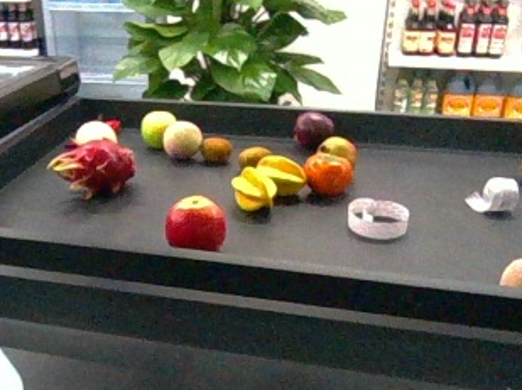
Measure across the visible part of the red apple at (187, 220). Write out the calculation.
True span ≈ 9.3 cm
Endpoints: (166, 218), (227, 225)
Span in the image = √((227 - 166)² + (225 - 218)²) = 61 px
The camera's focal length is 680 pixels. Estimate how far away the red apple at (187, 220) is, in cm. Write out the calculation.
Depth = focal length × true span / span in the image = 680 × 9.3 / 61 = 103.7 cm
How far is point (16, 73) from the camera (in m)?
1.514
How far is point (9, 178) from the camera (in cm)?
129.3
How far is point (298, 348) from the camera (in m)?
0.792
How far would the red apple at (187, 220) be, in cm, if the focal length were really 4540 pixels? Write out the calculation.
Depth = focal length × true span / span in the image = 4540 × 9.3 / 61 = 692.2 cm
